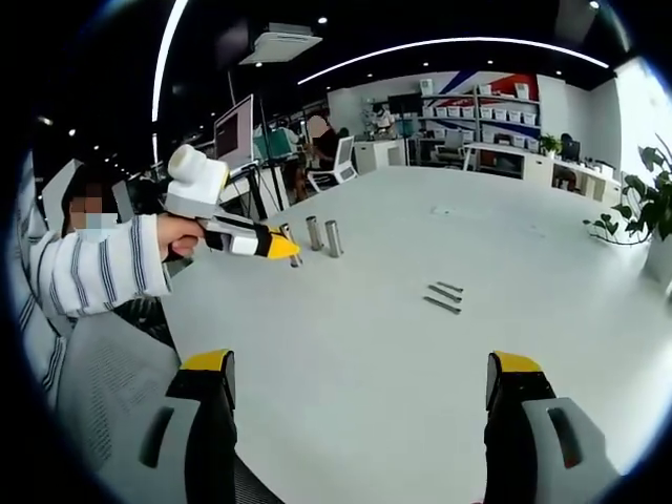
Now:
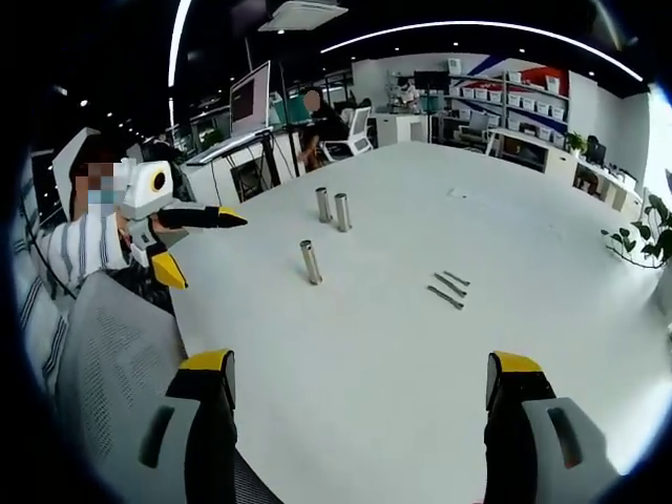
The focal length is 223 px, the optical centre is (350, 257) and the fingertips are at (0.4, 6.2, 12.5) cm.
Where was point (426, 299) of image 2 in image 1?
[423, 309]
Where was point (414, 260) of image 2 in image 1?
[406, 275]
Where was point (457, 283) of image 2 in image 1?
[451, 291]
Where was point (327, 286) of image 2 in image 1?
[323, 305]
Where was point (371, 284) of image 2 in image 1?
[367, 300]
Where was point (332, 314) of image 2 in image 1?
[331, 331]
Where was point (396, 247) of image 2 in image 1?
[388, 265]
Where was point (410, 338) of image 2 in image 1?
[412, 346]
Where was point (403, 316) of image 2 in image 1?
[403, 326]
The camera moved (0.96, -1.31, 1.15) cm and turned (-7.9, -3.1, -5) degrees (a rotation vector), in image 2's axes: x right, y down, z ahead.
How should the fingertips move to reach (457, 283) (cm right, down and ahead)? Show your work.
Match in image 1: (451, 291)
Lens distortion: too large to triangulate
Estimated depth ≈ 26.4 cm
Right of the camera ≈ 13.8 cm
Down from the camera ≈ 3.3 cm
Offset = (right, down, depth) - fingertips = (13.8, 3.3, 26.4) - (0.4, 6.2, 12.5) = (13.4, -2.9, 13.9) cm
Is that point where the fingertips would close? no
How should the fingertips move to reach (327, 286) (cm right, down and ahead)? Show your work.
Match in image 1: (323, 305)
Lens distortion: too large to triangulate
Estimated depth ≈ 28.6 cm
Right of the camera = (x - centre x) · depth / focal length = (327 - 350) · 28.6 / 223 = -2.9 cm
Down from the camera = (y - centre y) · depth / focal length = (286 - 257) · 28.6 / 223 = 3.7 cm
Offset = (right, down, depth) - fingertips = (-2.9, 3.7, 28.6) - (0.4, 6.2, 12.5) = (-3.3, -2.5, 16.1) cm
Is that point where the fingertips would close? no
